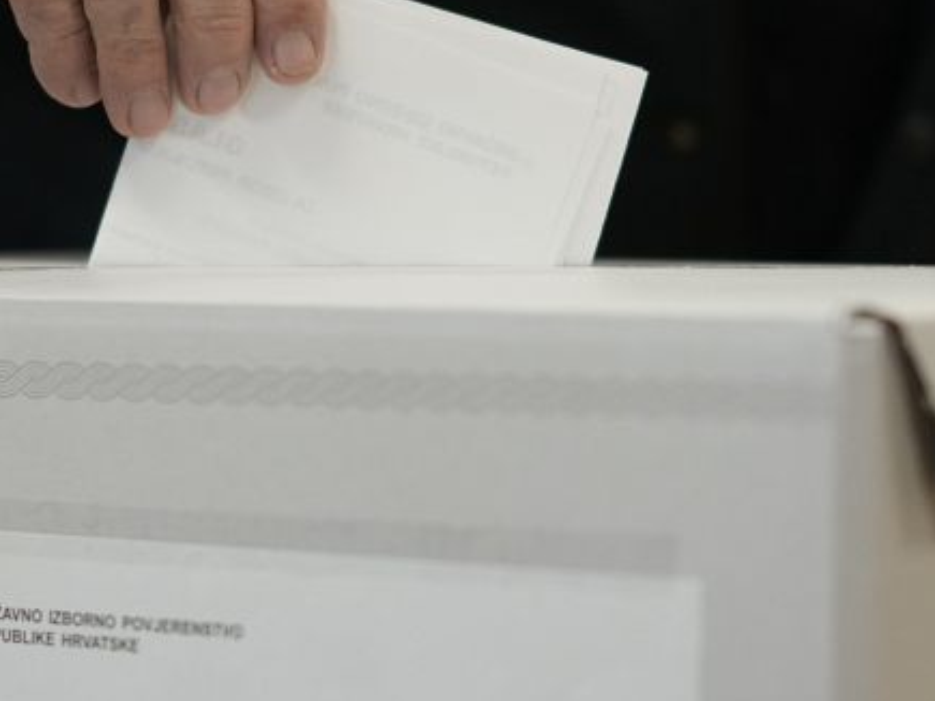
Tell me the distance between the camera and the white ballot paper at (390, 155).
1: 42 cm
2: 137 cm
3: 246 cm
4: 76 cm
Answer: 4
